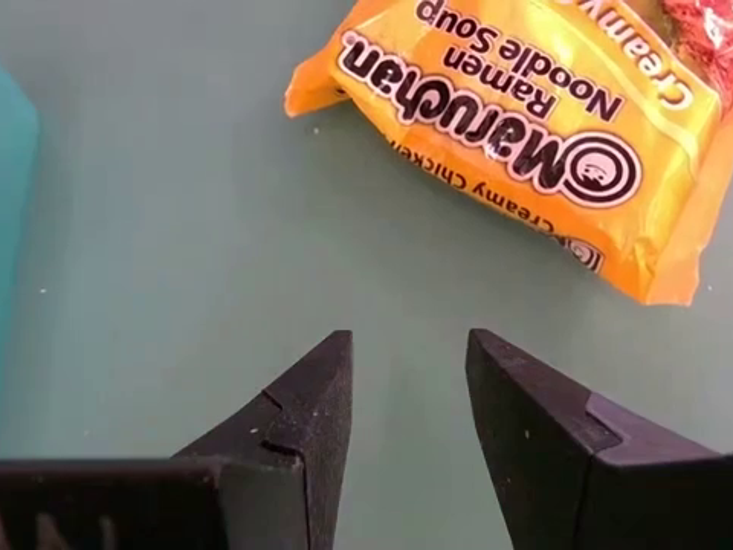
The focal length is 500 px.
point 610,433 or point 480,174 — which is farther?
point 480,174

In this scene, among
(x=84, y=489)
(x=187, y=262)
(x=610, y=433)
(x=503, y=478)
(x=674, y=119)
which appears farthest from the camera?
(x=187, y=262)

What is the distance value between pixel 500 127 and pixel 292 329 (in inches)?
3.52

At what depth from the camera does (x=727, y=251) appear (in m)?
0.159

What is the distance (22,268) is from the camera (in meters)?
0.183

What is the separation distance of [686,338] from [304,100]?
5.69 inches

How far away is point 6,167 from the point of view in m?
0.182

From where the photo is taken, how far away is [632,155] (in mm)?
132

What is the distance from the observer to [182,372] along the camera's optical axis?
16.4 centimetres

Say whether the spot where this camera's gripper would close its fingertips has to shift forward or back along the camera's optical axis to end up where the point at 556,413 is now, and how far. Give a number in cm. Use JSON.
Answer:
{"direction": "back", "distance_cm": 4.0}

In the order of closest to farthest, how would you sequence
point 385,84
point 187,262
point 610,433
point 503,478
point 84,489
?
point 84,489 < point 610,433 < point 503,478 < point 385,84 < point 187,262

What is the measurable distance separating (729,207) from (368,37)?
132mm

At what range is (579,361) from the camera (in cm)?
15.2

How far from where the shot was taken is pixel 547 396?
0.074m

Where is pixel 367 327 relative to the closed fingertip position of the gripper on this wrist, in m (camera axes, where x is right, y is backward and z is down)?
(-0.013, -0.054, -0.002)

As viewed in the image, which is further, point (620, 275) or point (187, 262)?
point (187, 262)

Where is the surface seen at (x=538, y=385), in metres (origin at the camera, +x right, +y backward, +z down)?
(0.027, -0.078, 0.017)

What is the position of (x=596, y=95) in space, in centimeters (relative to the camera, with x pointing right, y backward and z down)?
(6.4, -13.6, -5.0)

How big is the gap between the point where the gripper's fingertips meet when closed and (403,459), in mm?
52

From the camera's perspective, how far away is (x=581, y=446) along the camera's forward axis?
0.062 m

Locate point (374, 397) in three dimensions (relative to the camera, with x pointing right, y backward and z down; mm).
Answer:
(3, -154, 38)

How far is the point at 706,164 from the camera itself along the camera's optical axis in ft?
0.449

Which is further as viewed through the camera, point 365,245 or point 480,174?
point 365,245

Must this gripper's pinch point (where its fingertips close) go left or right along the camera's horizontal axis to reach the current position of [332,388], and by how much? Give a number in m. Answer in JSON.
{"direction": "left", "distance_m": 0.018}

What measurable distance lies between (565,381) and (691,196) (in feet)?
0.287

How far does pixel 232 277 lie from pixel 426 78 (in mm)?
91

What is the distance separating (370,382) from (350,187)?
0.233ft
